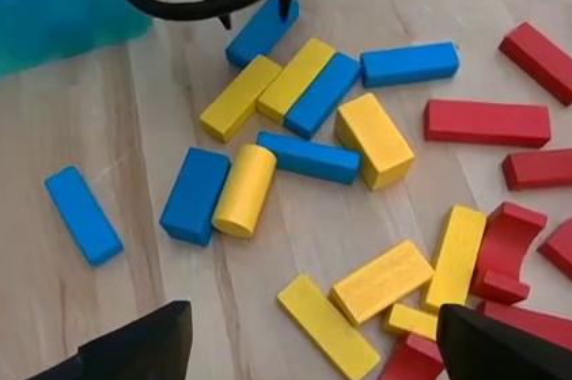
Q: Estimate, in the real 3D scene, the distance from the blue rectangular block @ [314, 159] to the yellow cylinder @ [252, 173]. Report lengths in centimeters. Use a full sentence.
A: In the real scene, the blue rectangular block @ [314, 159] and the yellow cylinder @ [252, 173] are separated by 4.6 cm, point to point.
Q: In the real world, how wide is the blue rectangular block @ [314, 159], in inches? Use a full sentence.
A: From the image, the width of the blue rectangular block @ [314, 159] is estimated at 1.0 in.
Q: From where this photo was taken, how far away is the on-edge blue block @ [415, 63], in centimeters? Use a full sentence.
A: The depth of the on-edge blue block @ [415, 63] is 34.9 cm.
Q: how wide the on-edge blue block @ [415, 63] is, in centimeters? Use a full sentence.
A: Side to side, the width of the on-edge blue block @ [415, 63] is about 2.9 cm.
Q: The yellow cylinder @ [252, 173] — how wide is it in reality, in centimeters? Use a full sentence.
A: For the yellow cylinder @ [252, 173], the width is 2.9 cm.
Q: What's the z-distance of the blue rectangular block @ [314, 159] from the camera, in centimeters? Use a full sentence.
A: The distance from the camera to the blue rectangular block @ [314, 159] is 31.4 cm.
